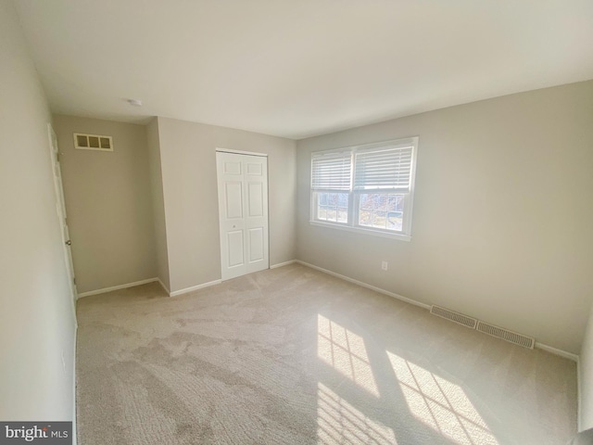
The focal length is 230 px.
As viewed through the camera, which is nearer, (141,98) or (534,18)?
(534,18)

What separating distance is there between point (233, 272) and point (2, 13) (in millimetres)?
3432

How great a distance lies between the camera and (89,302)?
308cm

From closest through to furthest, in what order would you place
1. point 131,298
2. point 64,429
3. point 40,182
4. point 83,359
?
point 64,429, point 40,182, point 83,359, point 131,298

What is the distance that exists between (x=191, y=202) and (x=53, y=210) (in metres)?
1.50

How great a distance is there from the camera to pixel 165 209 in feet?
10.2

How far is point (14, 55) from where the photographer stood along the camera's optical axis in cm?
112

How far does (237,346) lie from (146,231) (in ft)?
8.36

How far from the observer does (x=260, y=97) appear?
233 cm

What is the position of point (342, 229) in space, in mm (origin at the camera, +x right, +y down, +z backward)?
(767, 116, -3857)

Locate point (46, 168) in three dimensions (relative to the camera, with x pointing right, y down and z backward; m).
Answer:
(-2.04, -0.44, -1.88)

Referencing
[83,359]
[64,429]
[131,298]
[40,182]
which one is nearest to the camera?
[64,429]

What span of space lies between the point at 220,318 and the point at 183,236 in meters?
1.32

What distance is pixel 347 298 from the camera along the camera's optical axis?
3225 millimetres

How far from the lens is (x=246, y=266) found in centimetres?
410

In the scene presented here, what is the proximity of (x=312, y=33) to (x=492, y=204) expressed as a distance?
238 cm

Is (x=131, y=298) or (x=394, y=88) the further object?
(x=131, y=298)

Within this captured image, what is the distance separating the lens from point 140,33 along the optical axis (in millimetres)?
1375

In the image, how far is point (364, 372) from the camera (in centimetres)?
196

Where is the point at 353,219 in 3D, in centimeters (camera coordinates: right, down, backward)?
(91, -5, -368)

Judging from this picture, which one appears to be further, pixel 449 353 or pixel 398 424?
pixel 449 353

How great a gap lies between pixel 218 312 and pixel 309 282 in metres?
1.51

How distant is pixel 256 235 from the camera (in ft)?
13.7
